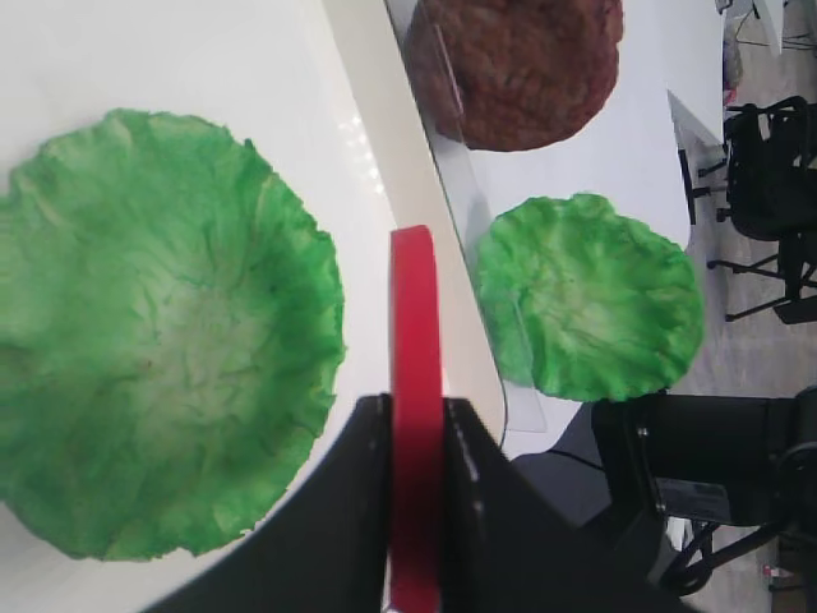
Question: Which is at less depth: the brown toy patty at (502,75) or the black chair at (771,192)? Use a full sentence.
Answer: Of the brown toy patty at (502,75) and the black chair at (771,192), the lower depth value goes to the brown toy patty.

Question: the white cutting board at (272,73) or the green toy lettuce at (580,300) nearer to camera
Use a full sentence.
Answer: Of the white cutting board at (272,73) and the green toy lettuce at (580,300), nearest the camera position is the white cutting board.

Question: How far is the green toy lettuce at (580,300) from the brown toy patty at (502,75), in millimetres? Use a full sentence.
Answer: The brown toy patty at (502,75) lies at a distance from the green toy lettuce at (580,300) of about 120 mm.

